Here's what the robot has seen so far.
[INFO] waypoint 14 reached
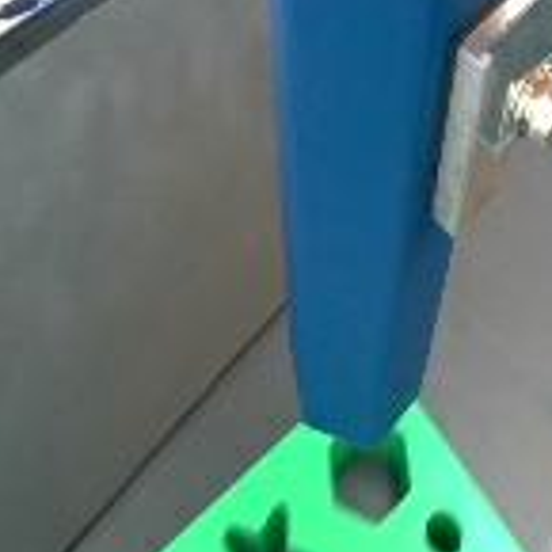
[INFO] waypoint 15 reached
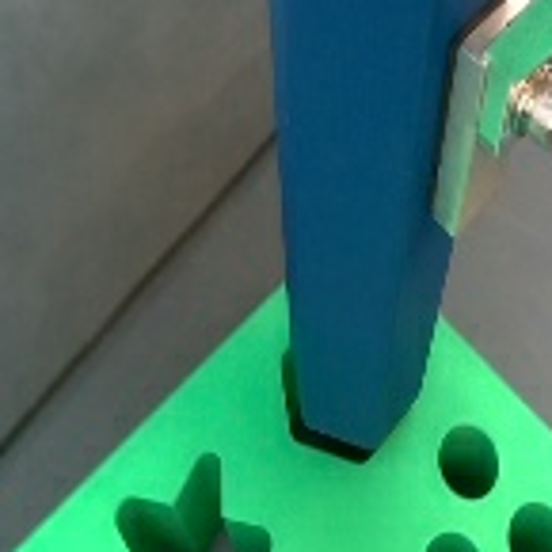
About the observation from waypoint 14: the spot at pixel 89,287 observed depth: 40.9 cm.
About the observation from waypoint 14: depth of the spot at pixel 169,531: 41.4 cm.
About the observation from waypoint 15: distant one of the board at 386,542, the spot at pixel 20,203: The spot at pixel 20,203.
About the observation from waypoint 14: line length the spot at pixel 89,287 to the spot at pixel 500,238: 32.3 cm.
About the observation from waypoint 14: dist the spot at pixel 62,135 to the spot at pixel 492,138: 33.9 cm.
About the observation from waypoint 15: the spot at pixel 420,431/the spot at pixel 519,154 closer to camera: The spot at pixel 420,431.
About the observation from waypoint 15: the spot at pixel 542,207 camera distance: 32.6 cm.
